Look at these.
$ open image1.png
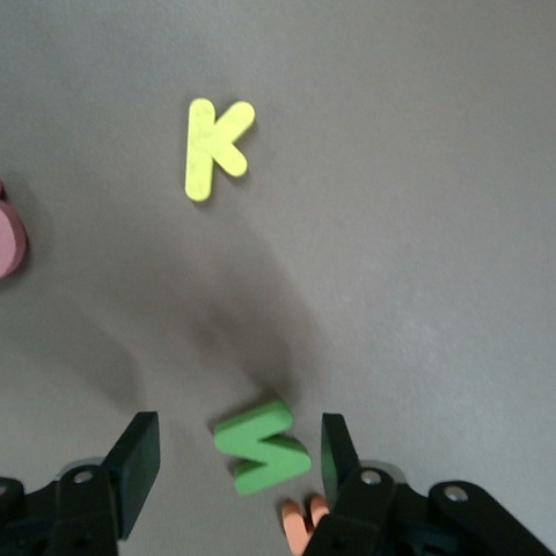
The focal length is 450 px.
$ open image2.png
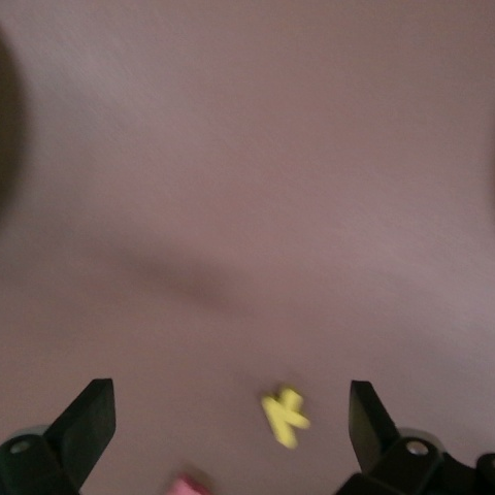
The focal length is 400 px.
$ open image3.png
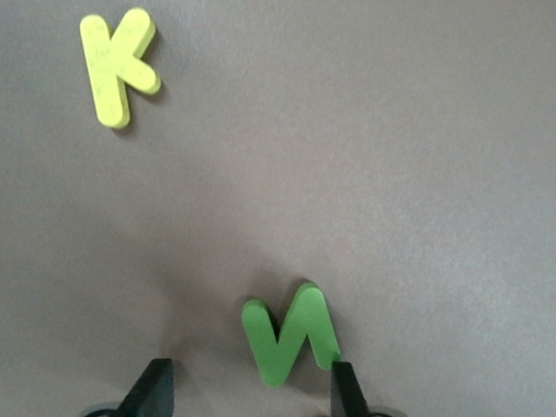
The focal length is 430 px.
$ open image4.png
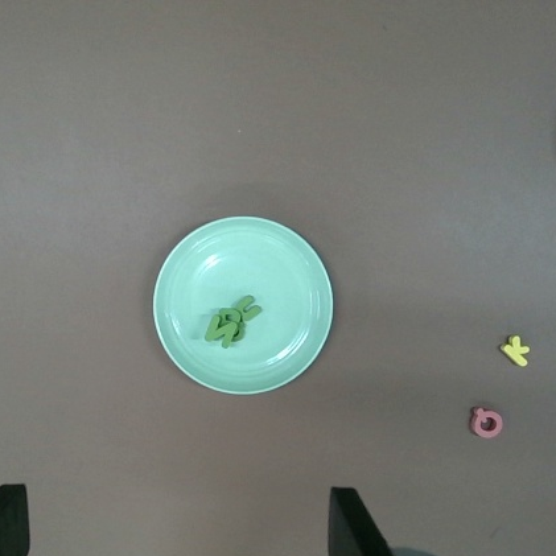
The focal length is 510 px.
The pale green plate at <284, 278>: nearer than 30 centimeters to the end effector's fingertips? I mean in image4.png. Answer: No.
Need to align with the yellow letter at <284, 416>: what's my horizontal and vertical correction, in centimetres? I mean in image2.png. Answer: 2.7 centimeters to the right and 4.9 centimeters down, roughly.
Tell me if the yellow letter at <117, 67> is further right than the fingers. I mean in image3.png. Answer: No.
